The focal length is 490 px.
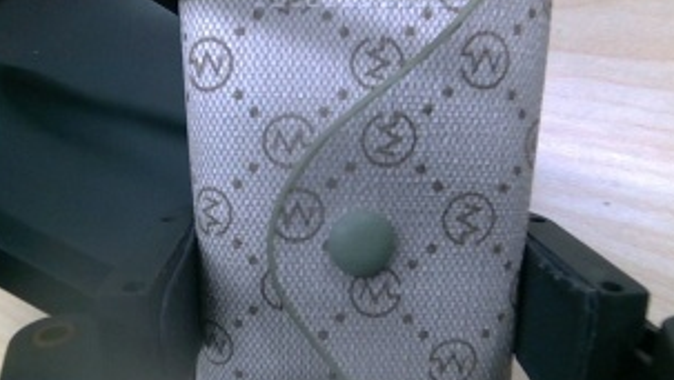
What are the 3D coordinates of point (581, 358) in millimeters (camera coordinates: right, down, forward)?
(35, 24, 71)

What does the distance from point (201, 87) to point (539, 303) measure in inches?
2.53

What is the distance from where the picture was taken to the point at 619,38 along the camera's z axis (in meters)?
0.171

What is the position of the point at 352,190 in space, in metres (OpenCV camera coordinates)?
(0.002, 0.000, 0.075)

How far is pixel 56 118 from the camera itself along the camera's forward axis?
228mm

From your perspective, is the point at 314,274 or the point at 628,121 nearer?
the point at 314,274

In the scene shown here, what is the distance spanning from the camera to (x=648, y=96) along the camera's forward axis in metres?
0.168

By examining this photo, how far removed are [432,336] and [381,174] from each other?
2.8cm

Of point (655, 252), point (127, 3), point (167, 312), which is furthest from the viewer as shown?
point (127, 3)

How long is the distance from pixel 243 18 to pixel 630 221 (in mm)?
151

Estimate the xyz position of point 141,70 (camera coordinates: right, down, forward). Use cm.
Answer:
(-8.9, -5.5, 21.6)

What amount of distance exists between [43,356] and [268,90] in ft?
0.154

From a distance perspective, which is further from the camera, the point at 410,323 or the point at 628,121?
the point at 628,121

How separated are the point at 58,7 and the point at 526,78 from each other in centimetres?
23.9

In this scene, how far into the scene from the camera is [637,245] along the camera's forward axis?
166 mm

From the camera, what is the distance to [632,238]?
0.166 metres

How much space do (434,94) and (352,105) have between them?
1.2cm

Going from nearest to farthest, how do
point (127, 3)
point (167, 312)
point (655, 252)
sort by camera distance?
point (167, 312) < point (655, 252) < point (127, 3)

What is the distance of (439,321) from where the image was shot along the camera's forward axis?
0.260 feet

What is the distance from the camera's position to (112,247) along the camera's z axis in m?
0.216

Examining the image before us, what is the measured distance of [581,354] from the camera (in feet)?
0.232

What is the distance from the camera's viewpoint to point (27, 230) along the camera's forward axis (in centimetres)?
23.0

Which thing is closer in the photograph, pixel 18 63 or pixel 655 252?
pixel 655 252
